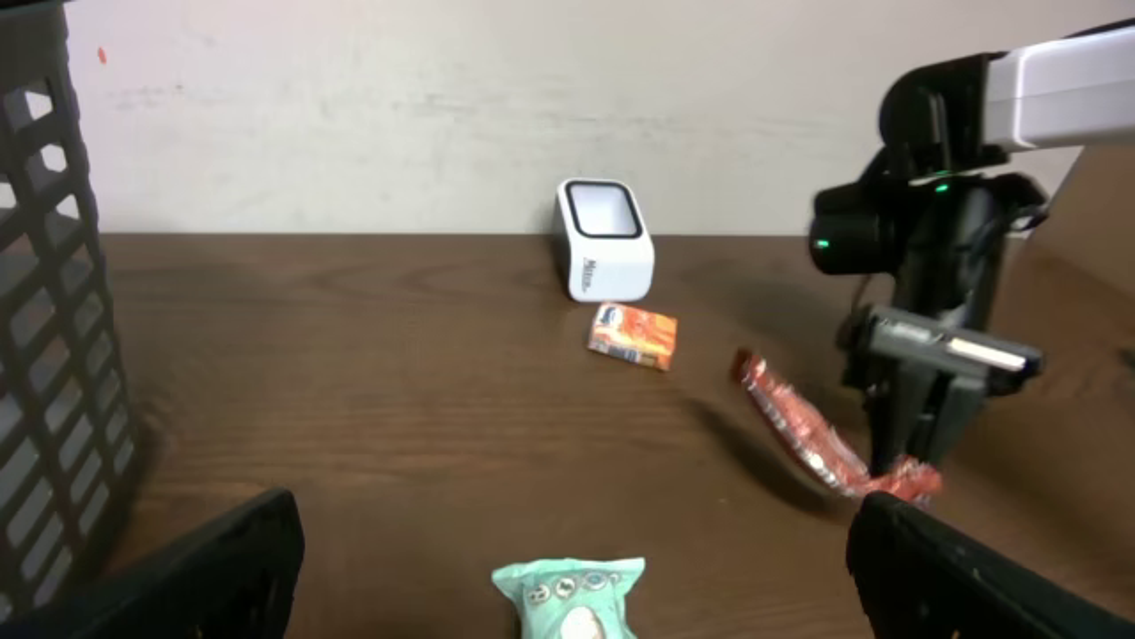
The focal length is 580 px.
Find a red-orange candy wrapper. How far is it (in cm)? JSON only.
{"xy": [829, 460], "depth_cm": 36.1}
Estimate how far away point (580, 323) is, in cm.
55.6
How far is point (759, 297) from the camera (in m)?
0.65
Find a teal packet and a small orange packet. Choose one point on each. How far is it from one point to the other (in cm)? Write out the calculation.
Teal packet: pixel (564, 593), depth ≈ 30.2 cm
Small orange packet: pixel (632, 331), depth ≈ 51.9 cm
Gap across the image ≈ 14.6 cm
Depth gap = 51.9 - 30.2 = 21.7 cm
Total distance = √(gap across the image² + depth gap²) = √(14.6² + 21.7²) = 26.2 cm
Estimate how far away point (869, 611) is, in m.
0.09
